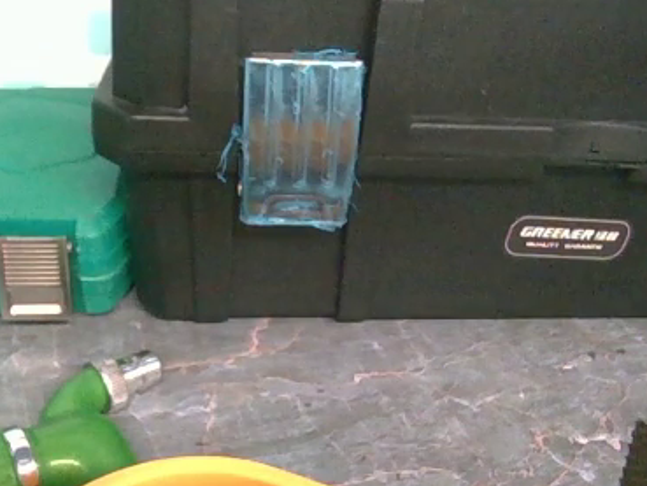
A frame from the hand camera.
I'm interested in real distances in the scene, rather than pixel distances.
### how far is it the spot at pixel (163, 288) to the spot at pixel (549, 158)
roughly 7.3 inches

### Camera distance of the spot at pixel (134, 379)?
roughly 11.2 inches

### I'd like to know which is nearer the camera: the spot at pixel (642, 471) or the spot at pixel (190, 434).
the spot at pixel (642, 471)

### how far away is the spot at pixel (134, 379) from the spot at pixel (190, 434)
roughly 1.3 inches

